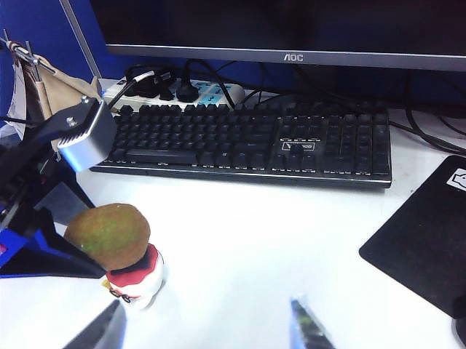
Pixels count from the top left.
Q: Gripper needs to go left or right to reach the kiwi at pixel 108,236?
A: Easy: left.
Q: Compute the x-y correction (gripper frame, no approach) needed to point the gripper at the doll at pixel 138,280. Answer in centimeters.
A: Shift 8.6 cm left and 16.6 cm down.
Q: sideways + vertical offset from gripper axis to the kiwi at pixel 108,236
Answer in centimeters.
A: Go 10.0 cm left and 10.5 cm down.
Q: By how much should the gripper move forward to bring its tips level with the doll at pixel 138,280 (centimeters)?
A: 14.8 cm or so.
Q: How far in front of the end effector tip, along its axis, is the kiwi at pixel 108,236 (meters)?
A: Looks like 0.141 m.
